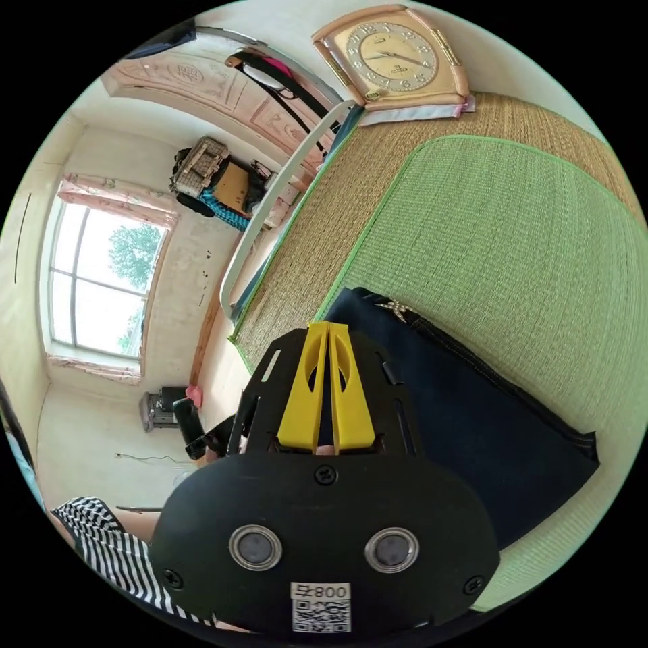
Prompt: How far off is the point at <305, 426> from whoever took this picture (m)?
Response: about 0.06 metres

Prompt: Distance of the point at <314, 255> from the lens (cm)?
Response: about 38 centimetres

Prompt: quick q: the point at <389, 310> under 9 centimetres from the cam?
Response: nope

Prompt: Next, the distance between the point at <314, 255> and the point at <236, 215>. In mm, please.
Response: about 1684 millimetres

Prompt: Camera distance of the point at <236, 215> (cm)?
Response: about 151 centimetres

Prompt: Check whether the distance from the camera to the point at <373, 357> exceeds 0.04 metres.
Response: yep

